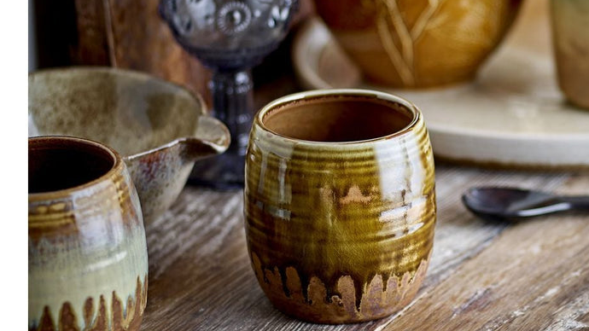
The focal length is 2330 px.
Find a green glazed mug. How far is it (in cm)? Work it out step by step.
Pixel: (338, 205)
Endpoints: (338, 92), (341, 320)
Apparent span = √((341 − 338)² + (320 − 92)²) = 228 px
True span ≈ 10.8 cm
Distance from the camera = focal length × true span ÷ apparent span = 2330 × 10.8 ÷ 228 = 110.4 cm
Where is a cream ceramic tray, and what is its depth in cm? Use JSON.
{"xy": [570, 132], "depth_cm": 129.0}
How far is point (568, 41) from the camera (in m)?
1.307
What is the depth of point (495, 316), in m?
1.134
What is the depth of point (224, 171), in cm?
126.0
